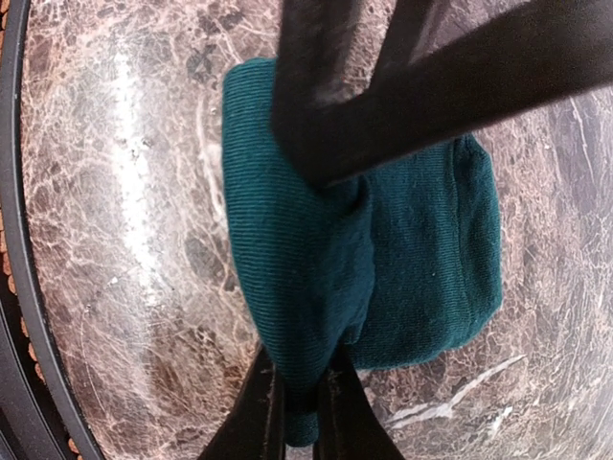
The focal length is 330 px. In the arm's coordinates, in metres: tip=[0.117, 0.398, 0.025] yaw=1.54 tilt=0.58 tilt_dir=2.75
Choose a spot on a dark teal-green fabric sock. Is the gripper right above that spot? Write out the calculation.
Dark teal-green fabric sock: pixel (343, 254)
Spot straight below the gripper: (301, 347)
Gap right in the picture ≈ 0.006 m
Gap up in the picture ≈ 0.025 m
Picture right, in the arm's axes = (cos(yaw), sin(yaw)) = (cos(1.54), sin(1.54)) = (0.031, 1.000)
Picture up, in the arm's axes = (-sin(yaw), cos(yaw)) = (-1.000, 0.031)
Move = gap right · picture right + gap up · picture up = 0.006 · (0.031, 1.000) + 0.025 · (-1.000, 0.031) = (-0.025, 0.007) m
Target = tip + move = (0.117, 0.398) + (-0.025, 0.007) = (0.092, 0.405) m
Length of the move = √((-0.025)² + 0.007²) = 0.026 m
Lined up (within 0.02 m)? 0.026 ≥ 0.02, so no
